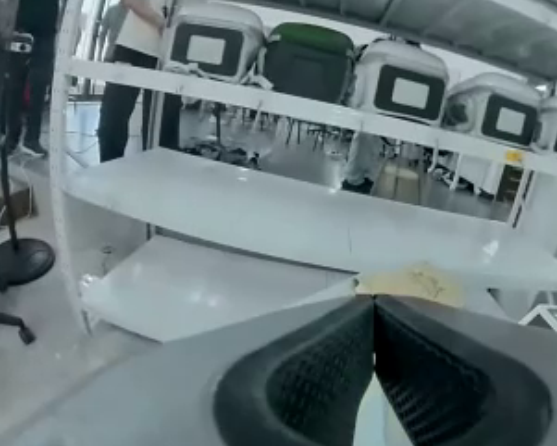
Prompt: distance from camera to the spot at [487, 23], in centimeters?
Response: About 58.5cm.

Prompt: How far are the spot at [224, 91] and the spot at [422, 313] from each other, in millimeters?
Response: About 692mm.

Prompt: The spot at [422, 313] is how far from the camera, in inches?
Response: About 3.7in.

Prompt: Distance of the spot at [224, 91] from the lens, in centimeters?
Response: About 65.8cm.

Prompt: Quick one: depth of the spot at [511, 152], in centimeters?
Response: About 56.1cm.

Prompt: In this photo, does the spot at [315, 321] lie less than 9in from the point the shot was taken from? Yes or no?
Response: Yes.

